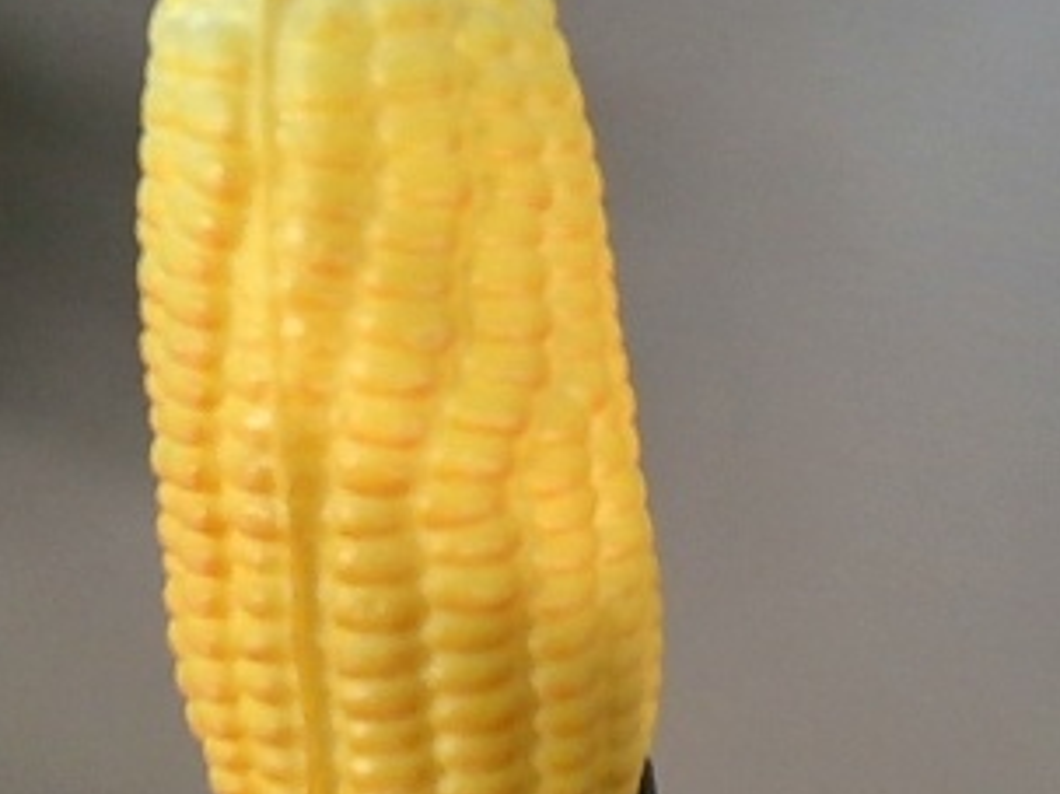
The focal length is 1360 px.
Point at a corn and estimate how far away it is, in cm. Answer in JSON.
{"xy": [407, 529], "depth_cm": 11.6}
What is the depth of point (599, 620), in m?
0.12
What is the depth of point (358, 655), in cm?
11.6
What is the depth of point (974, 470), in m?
0.37
